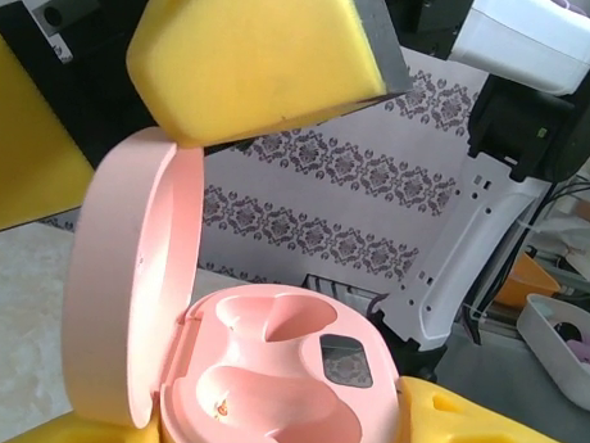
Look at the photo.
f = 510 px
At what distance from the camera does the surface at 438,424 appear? 76 millimetres
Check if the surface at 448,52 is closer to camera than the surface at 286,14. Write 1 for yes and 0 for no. 0
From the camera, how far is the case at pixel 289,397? 82 millimetres
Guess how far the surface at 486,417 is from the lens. 79 millimetres
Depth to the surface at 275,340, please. 102 millimetres
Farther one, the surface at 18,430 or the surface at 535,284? the surface at 535,284
